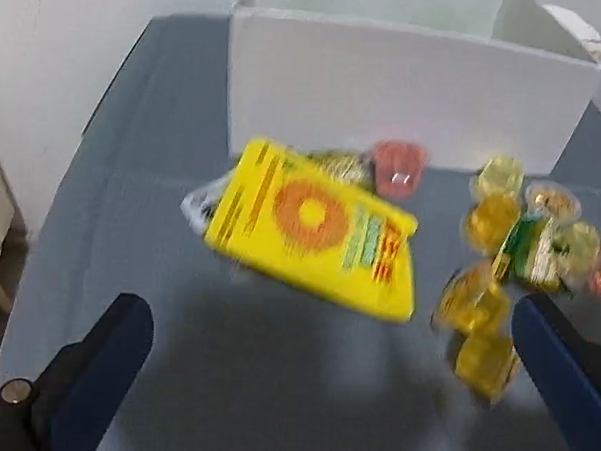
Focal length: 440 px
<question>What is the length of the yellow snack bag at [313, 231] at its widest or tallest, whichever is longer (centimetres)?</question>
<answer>12.4 cm</answer>
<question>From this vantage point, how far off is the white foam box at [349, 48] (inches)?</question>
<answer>10.8 in</answer>
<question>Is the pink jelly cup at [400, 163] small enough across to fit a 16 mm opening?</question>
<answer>nope</answer>
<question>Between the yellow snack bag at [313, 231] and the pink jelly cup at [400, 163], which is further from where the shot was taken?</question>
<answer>the pink jelly cup</answer>
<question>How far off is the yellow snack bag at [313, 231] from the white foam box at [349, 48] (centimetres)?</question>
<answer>11.8 cm</answer>
